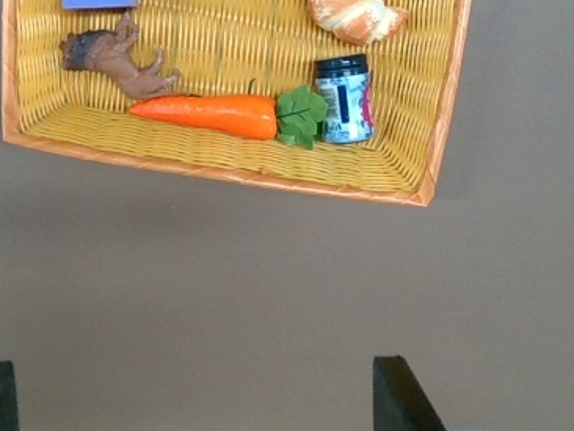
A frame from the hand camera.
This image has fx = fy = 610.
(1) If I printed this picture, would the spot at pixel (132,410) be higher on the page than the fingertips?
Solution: no
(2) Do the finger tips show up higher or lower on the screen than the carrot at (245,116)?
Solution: lower
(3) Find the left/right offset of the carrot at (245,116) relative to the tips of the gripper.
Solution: 0.9 in right
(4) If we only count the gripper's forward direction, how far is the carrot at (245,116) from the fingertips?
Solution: 15.7 in
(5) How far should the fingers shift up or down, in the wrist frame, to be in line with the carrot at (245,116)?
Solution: 1.6 in up
